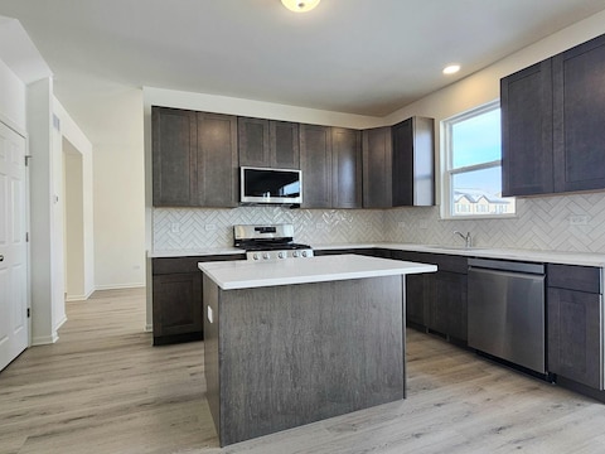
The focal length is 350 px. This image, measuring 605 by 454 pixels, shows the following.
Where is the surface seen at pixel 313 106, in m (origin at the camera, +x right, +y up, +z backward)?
(0.14, 1.65, -4.78)

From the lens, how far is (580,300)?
235cm

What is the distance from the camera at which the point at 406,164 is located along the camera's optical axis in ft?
14.2

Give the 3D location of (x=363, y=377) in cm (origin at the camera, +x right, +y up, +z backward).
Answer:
(38, -94, -218)

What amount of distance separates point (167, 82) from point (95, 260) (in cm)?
438

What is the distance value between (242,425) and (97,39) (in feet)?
10.4

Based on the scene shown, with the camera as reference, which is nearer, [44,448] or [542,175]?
[44,448]

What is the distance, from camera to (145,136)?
13.0 feet

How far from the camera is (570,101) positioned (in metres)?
2.64

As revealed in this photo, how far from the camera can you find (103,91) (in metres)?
4.02

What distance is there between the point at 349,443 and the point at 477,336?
1761 millimetres

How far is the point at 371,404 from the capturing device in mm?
2208

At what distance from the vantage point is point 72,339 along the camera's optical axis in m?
3.63

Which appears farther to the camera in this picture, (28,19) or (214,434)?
(28,19)

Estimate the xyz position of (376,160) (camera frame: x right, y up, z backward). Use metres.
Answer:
(0.98, 0.89, -4.70)

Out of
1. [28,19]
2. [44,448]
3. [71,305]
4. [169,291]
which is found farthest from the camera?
[71,305]

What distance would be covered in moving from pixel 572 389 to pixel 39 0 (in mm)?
4560

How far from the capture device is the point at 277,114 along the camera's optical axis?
183 inches

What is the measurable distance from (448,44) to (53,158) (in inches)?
167

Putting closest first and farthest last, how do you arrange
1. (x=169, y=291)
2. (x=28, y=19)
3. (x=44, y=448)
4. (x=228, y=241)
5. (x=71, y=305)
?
(x=44, y=448)
(x=28, y=19)
(x=169, y=291)
(x=228, y=241)
(x=71, y=305)

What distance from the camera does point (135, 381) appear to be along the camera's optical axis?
2.64 meters

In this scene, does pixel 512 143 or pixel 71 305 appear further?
pixel 71 305

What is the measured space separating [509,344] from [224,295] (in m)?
2.31
